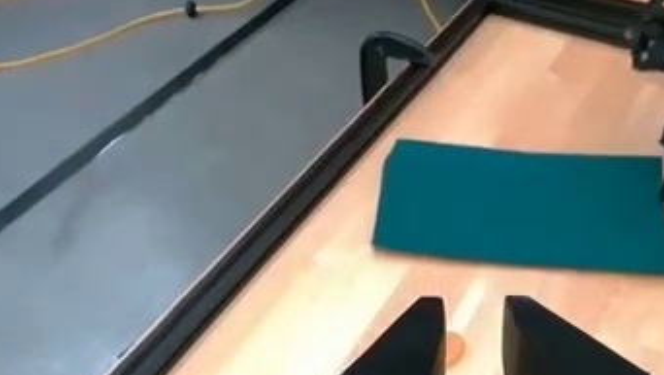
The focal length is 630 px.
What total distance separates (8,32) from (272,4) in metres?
1.055

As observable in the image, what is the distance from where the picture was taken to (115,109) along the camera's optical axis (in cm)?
221.3

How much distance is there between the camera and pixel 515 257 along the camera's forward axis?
0.471 m

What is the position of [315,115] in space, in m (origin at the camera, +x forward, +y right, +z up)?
(2.088, -0.048, 0.233)

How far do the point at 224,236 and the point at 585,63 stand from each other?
4.032 feet

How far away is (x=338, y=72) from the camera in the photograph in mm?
2263

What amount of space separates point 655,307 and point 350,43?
6.812ft

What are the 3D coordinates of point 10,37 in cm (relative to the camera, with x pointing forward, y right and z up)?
(264.6, -126.2, 58.8)

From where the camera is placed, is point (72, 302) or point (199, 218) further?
point (199, 218)

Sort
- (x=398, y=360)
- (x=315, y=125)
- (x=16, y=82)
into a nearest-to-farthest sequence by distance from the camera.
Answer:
(x=398, y=360)
(x=315, y=125)
(x=16, y=82)

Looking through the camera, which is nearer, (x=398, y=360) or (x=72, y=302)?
(x=398, y=360)

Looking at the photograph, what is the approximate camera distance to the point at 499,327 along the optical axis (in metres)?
0.432

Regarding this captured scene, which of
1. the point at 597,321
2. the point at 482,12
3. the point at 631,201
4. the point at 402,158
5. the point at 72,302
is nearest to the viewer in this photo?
the point at 597,321

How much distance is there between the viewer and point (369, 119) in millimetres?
599

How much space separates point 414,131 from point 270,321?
0.784 ft

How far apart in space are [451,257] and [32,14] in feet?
9.046

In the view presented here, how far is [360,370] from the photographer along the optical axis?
0.076 m

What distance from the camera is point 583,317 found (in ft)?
1.410

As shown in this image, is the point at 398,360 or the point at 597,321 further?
the point at 597,321

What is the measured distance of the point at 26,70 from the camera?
2.451 m

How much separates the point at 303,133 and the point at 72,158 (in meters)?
0.719

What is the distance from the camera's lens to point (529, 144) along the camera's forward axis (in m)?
0.568

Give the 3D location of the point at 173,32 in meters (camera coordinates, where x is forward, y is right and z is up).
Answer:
(2.575, -0.613, 0.608)
